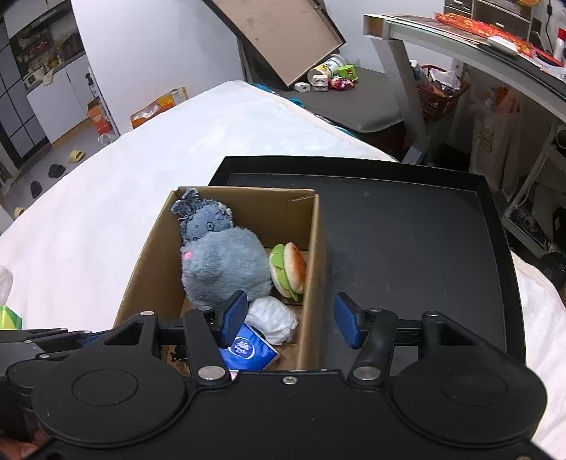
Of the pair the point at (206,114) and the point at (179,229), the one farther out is the point at (206,114).
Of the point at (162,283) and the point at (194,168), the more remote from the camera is the point at (194,168).
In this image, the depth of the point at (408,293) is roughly 10.8 inches.
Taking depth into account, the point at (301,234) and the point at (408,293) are 5.5 inches apart.
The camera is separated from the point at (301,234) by 11.2 inches.
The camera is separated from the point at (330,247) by 12.7 inches.
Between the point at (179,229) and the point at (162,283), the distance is 2.5 inches.
